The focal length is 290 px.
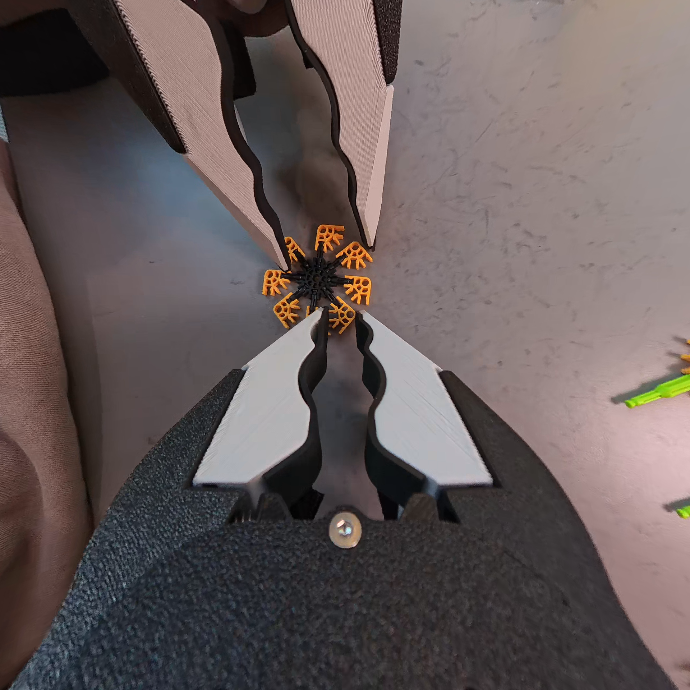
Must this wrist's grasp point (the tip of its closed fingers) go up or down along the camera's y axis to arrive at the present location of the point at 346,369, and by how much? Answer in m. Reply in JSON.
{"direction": "down", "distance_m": 0.028}

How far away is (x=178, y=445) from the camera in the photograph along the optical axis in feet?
0.234

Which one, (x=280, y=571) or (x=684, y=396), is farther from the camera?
(x=684, y=396)

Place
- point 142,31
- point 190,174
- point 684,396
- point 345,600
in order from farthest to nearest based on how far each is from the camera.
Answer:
1. point 190,174
2. point 684,396
3. point 142,31
4. point 345,600

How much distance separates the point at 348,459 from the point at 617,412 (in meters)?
0.131

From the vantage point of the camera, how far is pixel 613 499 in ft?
0.441

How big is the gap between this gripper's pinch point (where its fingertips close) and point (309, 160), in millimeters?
94

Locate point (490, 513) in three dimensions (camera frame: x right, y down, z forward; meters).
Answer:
(0.029, 0.034, 0.058)

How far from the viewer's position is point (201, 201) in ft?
0.568

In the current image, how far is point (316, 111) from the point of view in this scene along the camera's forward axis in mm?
166

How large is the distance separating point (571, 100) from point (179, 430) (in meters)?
0.226

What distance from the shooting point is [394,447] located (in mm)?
71

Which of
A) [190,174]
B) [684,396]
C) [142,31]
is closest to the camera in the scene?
[142,31]

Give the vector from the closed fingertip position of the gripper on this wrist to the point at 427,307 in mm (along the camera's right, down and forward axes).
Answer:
(43, -5, -1)

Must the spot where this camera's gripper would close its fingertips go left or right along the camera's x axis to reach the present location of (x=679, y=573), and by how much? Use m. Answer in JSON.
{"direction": "right", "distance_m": 0.149}

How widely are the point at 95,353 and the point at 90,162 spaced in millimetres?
123

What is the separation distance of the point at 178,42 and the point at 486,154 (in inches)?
5.50

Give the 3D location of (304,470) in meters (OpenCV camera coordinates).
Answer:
(-0.010, 0.030, 0.070)

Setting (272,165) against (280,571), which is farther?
(272,165)

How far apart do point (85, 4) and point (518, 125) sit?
0.178 metres

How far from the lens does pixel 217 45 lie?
0.306 feet

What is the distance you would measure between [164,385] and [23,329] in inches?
2.86

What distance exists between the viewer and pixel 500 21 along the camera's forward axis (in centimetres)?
15.3

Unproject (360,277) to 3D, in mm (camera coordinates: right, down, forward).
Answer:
(8, -36, 154)

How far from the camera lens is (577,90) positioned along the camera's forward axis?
0.479 feet

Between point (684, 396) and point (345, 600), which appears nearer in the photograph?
point (345, 600)

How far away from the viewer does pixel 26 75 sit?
0.184 m
